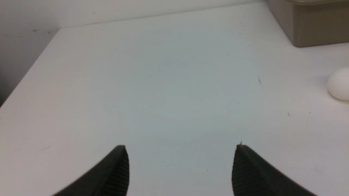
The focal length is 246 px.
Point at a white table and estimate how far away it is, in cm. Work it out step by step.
Position in the image: (163, 81)
Edges: (8, 99), (335, 99)
Apparent span = 335 - 8 = 327 px
Real span ≈ 48.4 cm
Depth = focal length × real span / apparent span = 246 × 48.4 / 327 = 36.4 cm
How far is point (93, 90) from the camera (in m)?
0.390
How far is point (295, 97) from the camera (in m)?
0.325
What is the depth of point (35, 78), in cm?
43.9
